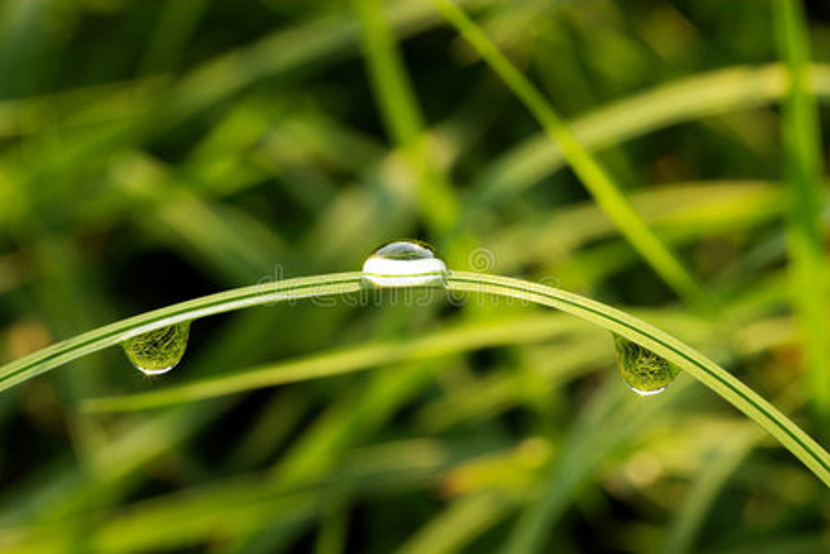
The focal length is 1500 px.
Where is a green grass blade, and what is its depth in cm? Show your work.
Pixel: (335, 362)
Edge pixels: (84, 407), (557, 322)
Span in the image = sqrt((557 - 84)^2 + (407 - 322)^2) = 481 px
True span: about 2.9 cm
Depth = focal length * true span / span in the image = 1500 * 2.9 / 481 = 9.0 cm
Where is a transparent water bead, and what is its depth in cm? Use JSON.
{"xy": [403, 264], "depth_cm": 6.5}
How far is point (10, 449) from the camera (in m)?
0.115
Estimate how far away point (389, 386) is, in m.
0.098
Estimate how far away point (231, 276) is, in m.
0.115
